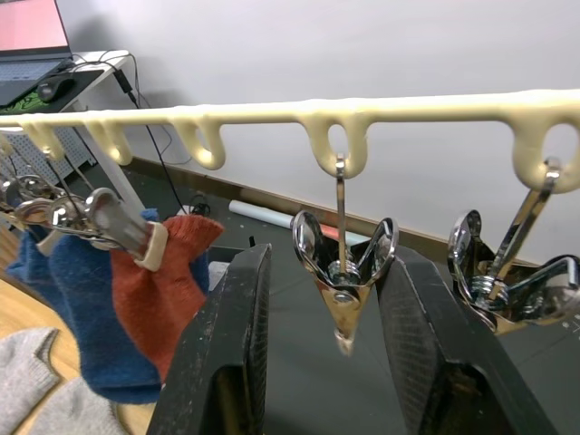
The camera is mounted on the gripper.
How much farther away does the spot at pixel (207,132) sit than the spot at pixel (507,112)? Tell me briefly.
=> It's 25 millimeters deeper.
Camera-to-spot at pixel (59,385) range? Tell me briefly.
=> Depth: 310 millimeters.
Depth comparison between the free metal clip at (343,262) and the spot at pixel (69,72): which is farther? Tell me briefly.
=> That's the spot at pixel (69,72).
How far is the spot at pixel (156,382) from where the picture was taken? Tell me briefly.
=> Looks like 233 millimeters.
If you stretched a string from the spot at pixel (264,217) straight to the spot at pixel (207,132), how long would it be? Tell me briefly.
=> Best guess: 1171 millimeters.
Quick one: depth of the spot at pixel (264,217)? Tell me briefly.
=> Maybe 1264 millimeters.
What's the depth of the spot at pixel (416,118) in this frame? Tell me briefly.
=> Looks like 79 millimeters.
